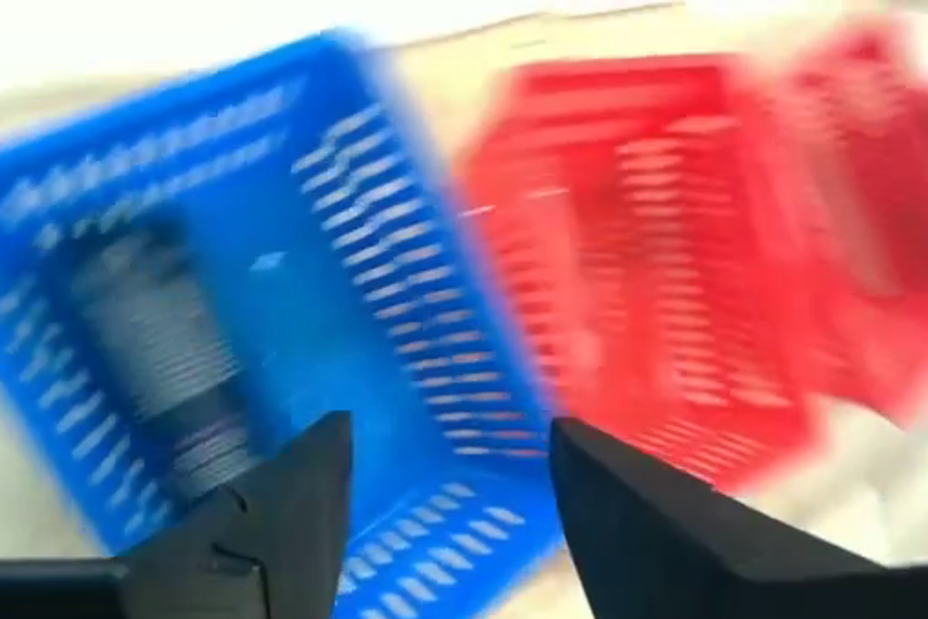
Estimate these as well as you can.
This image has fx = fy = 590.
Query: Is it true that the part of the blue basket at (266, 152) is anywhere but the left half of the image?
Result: no
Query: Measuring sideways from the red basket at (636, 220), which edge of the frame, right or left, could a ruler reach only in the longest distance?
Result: left
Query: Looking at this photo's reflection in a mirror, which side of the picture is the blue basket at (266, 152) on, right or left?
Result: right
